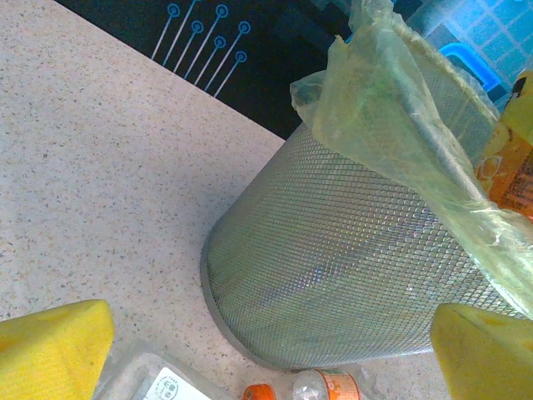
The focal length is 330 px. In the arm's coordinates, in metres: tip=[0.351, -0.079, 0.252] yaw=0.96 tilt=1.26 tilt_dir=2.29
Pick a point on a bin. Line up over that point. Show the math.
Bin: at (333, 267)
Where the gripper would land: below the image
Gap right in the image ≈ 0.093 m
Gap up in the image ≈ 0.071 m
Image right, in the arm's axes = (cos(yaw), sin(yaw)) = (cos(0.96), sin(0.96)) = (0.574, 0.819)
Image up, in the arm's axes = (-sin(yaw), cos(yaw)) = (-0.819, 0.574)
Move = gap right × image right + gap up × image up = 0.093 × (0.574, 0.819) + 0.071 × (-0.819, 0.574) = (-0.005, 0.117) m
Target = tip + move = (0.351, -0.079) + (-0.005, 0.117) = (0.346, 0.038) m
Length of the move = √((-0.005)² + 0.117²) = 0.117 m
Lined up already (within 0.02 m)? 0.117 ≥ 0.02, so no
